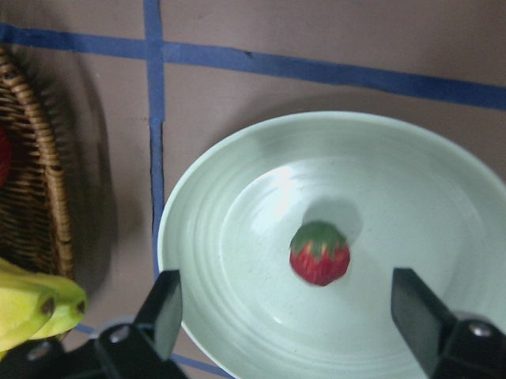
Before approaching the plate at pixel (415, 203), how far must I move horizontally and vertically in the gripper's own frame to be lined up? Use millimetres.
64 millimetres right, then 26 millimetres up

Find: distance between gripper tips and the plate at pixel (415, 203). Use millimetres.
75 millimetres

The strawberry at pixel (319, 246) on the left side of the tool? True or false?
false

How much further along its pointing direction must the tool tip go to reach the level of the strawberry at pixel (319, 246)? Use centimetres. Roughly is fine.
4 centimetres

